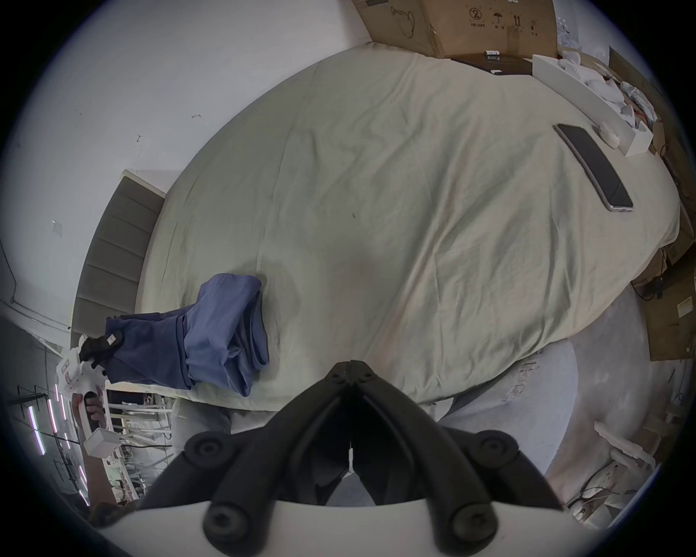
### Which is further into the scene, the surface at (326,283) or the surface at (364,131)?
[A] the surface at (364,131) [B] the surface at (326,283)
A

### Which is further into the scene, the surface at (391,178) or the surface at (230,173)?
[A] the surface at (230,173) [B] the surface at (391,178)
A

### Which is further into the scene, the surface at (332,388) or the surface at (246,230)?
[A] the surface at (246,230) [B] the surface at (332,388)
A

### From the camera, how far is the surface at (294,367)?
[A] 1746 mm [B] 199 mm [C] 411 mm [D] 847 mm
B

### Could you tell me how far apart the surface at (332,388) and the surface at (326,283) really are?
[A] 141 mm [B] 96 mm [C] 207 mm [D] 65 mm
A

